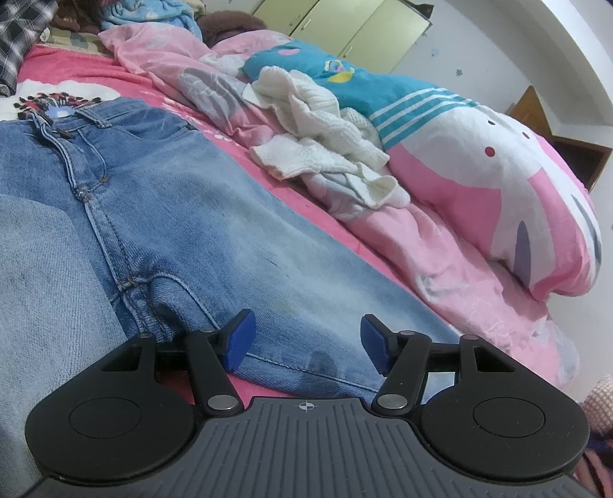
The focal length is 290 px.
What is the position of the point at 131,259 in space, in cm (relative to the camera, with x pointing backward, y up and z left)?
(-11.5, -0.3, 8.2)

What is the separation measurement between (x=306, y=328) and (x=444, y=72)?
2.534 m

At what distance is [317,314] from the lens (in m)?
0.187

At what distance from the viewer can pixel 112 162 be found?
0.159 meters

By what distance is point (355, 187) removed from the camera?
0.396 metres

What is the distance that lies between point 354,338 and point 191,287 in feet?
0.394

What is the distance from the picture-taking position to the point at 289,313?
16.9 centimetres

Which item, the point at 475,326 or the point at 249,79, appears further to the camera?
the point at 249,79

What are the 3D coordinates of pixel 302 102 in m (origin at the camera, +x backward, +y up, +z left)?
(-0.401, 0.230, 0.009)

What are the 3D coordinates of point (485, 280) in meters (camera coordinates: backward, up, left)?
(-0.441, -0.051, -0.316)

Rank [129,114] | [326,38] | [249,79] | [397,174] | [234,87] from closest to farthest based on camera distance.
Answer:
[129,114] < [234,87] < [397,174] < [249,79] < [326,38]

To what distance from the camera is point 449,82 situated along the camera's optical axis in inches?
73.63

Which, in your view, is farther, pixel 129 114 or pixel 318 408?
pixel 129 114

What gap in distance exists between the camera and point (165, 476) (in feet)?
0.118

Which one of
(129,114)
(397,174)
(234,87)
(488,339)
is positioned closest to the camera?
(129,114)

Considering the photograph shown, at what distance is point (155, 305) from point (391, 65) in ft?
6.699

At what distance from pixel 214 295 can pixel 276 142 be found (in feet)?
1.065

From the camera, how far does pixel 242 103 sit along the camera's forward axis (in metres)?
0.413

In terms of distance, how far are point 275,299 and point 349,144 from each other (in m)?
0.323

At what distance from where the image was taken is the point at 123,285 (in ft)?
0.355

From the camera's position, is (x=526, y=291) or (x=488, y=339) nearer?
(x=488, y=339)

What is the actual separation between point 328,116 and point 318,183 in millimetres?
110

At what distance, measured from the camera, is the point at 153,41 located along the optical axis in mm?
431
